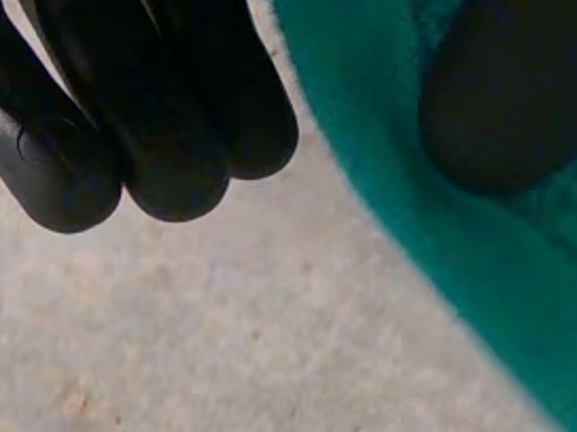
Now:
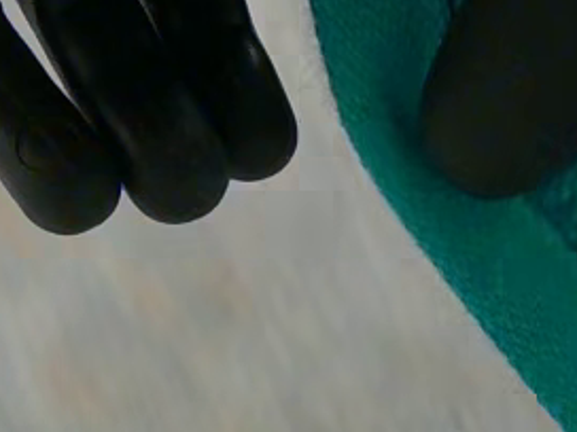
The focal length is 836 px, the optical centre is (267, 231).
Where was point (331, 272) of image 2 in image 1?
[186, 356]
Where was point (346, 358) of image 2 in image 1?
out of view
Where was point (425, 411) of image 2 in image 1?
out of view
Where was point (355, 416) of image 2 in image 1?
out of view
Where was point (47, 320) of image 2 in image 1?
out of view
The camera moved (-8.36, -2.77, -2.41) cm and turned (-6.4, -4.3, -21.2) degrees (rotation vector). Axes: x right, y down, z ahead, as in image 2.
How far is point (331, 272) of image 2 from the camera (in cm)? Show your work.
In image 1: (186, 356)
Lens distortion: small
Corrected for the turn = (186, 356) rotated by (6.4, 4.3, 21.2) degrees = (226, 238)
Parallax in x = 226 - 331 = -105 px
Pixels from centre = 226 - 267 = -41 px
Depth = (focal length × move right - pixels from centre × move ahead) / parallax = (836 × (-8.36) - (-41) × (-2.41)) / (-105) = (-6988.96 - 98.81) / (-105) = -7087.77 / (-105) = 67.5 cm
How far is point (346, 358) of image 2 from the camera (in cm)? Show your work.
In image 1: out of view, so can't triangulate
Depth by eye ≈ 67.2 cm
